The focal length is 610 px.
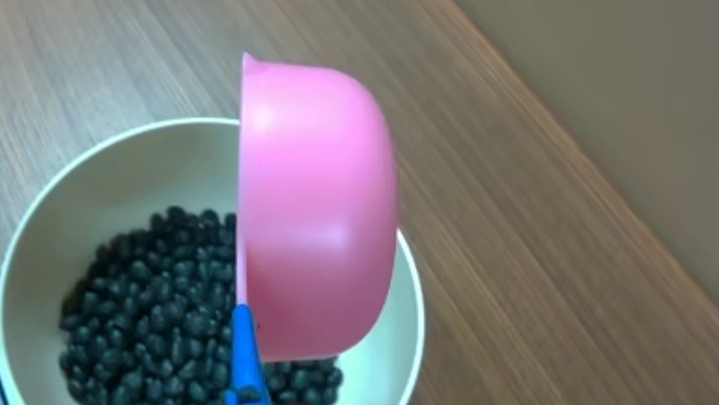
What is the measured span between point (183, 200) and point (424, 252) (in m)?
0.161

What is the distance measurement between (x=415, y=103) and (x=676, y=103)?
6.38 inches

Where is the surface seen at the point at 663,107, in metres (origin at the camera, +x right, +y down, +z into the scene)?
(0.192, -0.061, 0.424)

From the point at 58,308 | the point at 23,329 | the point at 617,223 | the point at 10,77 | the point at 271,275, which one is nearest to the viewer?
the point at 271,275

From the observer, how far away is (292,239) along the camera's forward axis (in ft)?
0.411

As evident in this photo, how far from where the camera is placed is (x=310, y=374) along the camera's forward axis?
0.278 metres

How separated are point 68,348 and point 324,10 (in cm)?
33.1

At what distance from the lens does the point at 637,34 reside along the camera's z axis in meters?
0.421

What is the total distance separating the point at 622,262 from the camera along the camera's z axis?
430 mm

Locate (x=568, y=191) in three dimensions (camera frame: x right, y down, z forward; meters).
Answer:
(0.142, -0.008, 0.450)

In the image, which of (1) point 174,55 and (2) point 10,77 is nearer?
(2) point 10,77

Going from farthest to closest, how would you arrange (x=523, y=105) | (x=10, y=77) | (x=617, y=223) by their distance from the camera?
(x=523, y=105) → (x=617, y=223) → (x=10, y=77)

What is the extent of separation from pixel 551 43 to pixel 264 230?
0.405 meters

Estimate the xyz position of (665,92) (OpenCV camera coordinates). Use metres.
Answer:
(0.191, -0.070, 0.419)

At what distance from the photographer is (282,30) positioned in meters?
0.459

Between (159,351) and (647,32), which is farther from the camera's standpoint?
(647,32)

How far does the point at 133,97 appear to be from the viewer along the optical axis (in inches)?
15.41

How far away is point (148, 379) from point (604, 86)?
0.363 meters

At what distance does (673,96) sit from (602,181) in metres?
0.074

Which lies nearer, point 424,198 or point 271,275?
point 271,275

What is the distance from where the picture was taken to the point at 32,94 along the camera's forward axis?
37.1 cm

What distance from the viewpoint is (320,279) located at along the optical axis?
12.8 cm

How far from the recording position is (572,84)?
0.472 meters
